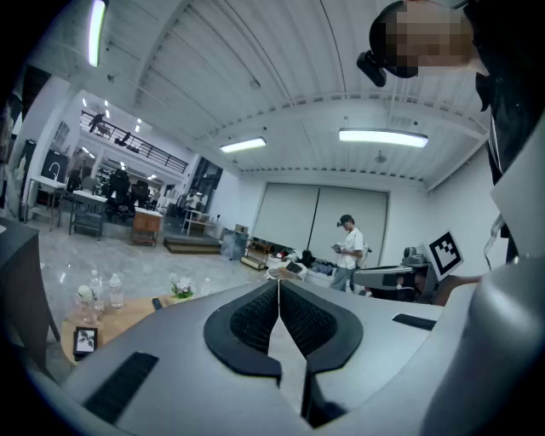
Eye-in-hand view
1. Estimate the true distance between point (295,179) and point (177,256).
357 centimetres.
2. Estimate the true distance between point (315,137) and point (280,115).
80 centimetres.
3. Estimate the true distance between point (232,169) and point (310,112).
342 centimetres.
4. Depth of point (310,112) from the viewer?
148 centimetres.
